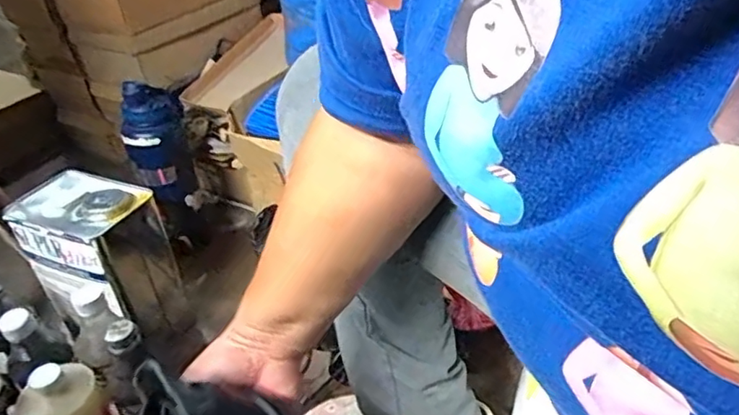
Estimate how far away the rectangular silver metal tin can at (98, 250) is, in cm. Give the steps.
Edges: (70, 169), (166, 337)
Physical span ≈ 26.5 cm
Span in the image = √((166 − 70)² + (337 − 169)²) = 193 px
Focal length ≈ 570 px
Depth = focal length × physical span ÷ span in the image = 570 × 26.5 ÷ 193 = 78.3 cm
